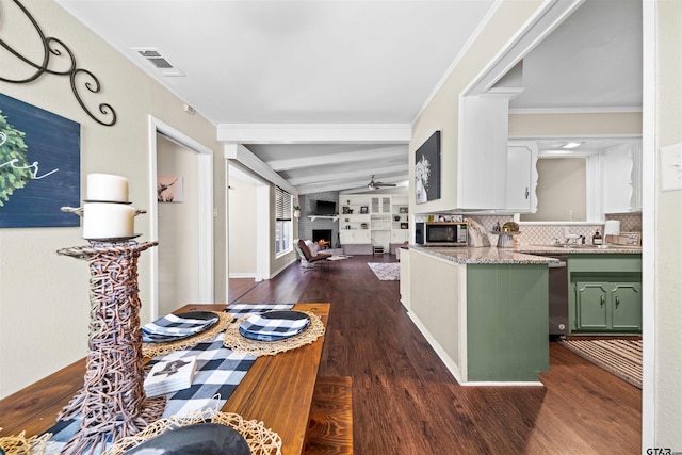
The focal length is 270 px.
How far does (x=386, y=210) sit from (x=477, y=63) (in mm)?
8181

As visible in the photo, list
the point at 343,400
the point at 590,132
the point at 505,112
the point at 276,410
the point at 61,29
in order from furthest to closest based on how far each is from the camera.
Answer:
the point at 590,132, the point at 505,112, the point at 61,29, the point at 343,400, the point at 276,410

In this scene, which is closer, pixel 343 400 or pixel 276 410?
pixel 276 410

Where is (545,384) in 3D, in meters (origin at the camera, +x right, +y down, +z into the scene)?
(1.49, 1.14, 1.94)

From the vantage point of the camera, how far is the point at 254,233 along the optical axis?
6102 millimetres

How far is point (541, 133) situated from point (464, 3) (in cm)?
206

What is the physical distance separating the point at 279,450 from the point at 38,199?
5.53 feet

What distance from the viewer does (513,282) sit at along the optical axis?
193cm

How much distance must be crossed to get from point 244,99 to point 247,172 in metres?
1.86

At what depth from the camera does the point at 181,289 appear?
3268mm

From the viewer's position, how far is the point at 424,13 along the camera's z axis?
1.58 meters

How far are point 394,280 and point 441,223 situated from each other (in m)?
2.63

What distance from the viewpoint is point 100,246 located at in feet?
1.86

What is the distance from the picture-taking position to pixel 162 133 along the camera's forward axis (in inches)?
93.9

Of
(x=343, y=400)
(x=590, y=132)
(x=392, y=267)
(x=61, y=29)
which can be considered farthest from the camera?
(x=392, y=267)

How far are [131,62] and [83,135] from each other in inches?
30.6

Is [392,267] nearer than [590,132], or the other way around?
[590,132]

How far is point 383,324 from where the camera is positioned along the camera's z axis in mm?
3037

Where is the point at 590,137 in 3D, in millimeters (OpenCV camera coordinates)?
(2719, -974, 2893)

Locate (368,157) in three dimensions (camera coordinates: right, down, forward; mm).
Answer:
(507, -1311, 4957)

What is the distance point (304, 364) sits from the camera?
763 millimetres

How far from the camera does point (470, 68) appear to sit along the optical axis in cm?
187

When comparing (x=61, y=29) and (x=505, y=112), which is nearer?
(x=61, y=29)
